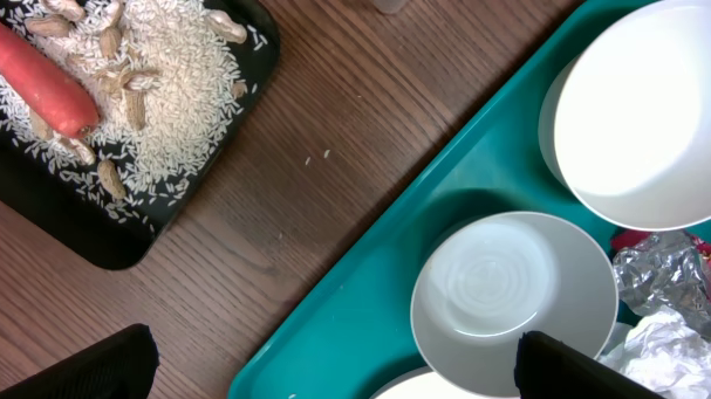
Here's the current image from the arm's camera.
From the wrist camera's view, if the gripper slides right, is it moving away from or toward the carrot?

away from

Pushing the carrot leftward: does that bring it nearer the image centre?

no

